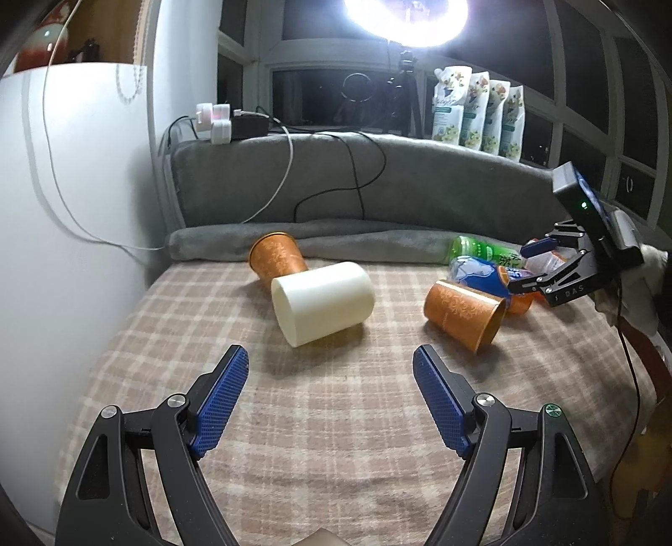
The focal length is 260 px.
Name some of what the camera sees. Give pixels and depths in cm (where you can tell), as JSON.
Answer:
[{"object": "white wall", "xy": [59, 211]}, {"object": "ring light", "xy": [407, 26]}, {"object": "checked cloth", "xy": [336, 420], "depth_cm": 19.8}, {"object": "cream cup", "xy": [322, 302], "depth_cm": 24.5}]

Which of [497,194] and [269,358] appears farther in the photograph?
[497,194]

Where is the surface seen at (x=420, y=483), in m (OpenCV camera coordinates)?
(0.068, 0.155, 0.144)

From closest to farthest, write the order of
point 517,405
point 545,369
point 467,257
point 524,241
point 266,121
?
point 517,405 < point 545,369 < point 467,257 < point 266,121 < point 524,241

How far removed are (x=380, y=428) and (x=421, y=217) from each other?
354 millimetres

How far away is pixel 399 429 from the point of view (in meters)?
0.19

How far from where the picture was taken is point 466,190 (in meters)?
0.40

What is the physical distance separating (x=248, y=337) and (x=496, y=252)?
1.228 feet

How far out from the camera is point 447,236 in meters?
0.41

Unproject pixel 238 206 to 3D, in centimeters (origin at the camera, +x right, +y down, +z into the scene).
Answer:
(-16.4, -13.0, 42.5)

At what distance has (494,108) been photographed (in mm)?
438

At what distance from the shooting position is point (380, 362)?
0.834ft

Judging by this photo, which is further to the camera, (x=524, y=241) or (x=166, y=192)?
(x=524, y=241)

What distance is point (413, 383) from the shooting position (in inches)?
9.08

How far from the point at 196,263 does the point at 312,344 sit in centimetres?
27.0

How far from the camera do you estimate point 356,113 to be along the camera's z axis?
1.00 m

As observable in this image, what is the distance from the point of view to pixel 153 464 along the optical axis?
0.448 ft

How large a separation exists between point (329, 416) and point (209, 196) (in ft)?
1.33
